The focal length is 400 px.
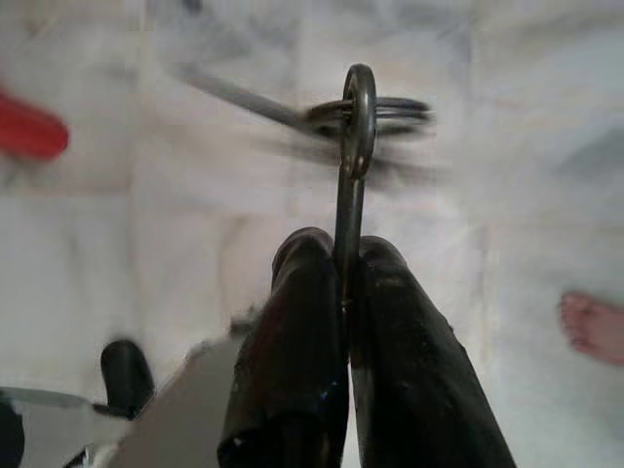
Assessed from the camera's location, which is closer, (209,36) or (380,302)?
(380,302)

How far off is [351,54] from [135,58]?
0.389 m

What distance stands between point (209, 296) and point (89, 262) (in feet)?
0.741

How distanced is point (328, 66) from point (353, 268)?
643 millimetres

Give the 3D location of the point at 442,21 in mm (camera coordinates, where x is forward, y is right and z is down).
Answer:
(647, 216, -342)

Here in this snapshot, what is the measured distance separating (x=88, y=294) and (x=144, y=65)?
1.378 ft

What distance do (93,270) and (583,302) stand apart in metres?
0.825

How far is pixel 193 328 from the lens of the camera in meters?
0.670

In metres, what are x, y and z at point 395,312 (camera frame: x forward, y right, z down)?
(0.063, 0.013, 0.014)

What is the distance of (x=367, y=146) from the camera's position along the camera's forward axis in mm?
81

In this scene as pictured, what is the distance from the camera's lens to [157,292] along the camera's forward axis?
67.5 cm

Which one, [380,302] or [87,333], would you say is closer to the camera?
[380,302]

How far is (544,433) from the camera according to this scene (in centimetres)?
62.7

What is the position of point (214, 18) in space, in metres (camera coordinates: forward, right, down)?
(0.678, -0.171, -0.365)

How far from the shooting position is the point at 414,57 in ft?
2.131

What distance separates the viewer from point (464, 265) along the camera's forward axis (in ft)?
2.091

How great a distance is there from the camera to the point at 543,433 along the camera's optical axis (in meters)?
0.627

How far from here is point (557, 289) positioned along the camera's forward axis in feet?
2.050

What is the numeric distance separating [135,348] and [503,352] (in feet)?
2.022

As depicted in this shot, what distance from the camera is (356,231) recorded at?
88mm
